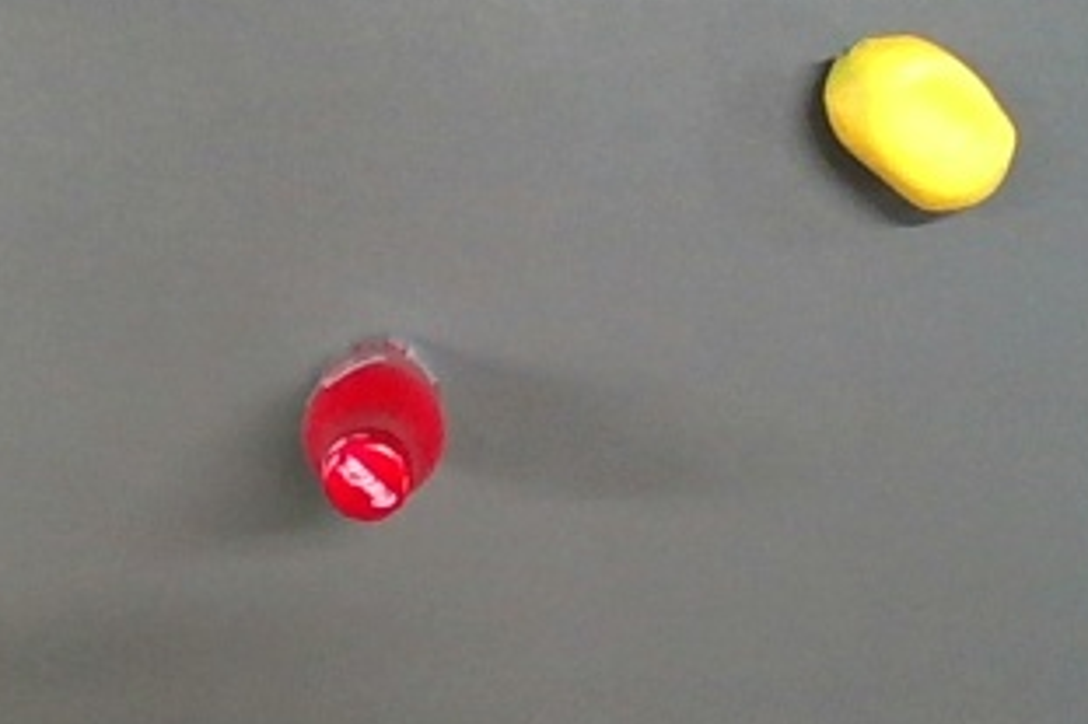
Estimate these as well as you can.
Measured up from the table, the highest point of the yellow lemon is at 37 mm.
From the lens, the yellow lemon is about 536 mm away.
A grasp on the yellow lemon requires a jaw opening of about 54 mm.
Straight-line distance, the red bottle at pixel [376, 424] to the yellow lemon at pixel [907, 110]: 257 mm.
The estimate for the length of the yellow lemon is 82 mm.
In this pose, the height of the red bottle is 149 mm.
